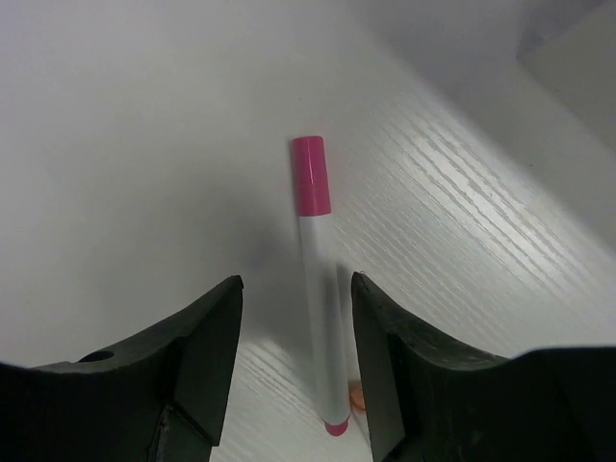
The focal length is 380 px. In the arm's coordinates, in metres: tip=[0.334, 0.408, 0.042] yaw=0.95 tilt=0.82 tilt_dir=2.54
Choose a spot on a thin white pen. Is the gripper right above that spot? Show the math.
Thin white pen: pixel (317, 269)
Where the gripper would land: (297, 278)
Error right in the image ≈ 0.008 m
Error up in the image ≈ 0.004 m
Image right, in the arm's axes = (cos(yaw), sin(yaw)) = (cos(0.95), sin(0.95)) = (0.582, 0.813)
Image up, in the arm's axes = (-sin(yaw), cos(yaw)) = (-0.813, 0.582)
Move = error right · image right + error up · image up = 0.008 · (0.582, 0.813) + 0.004 · (-0.813, 0.582) = (0.001, 0.009) m
New position = tip + move = (0.334, 0.408) + (0.001, 0.009) = (0.335, 0.417) m
Length of the move = √(0.001² + 0.009²) = 0.009 m
Lined up (within 0.02 m)? 0.009 < 0.02, so yes
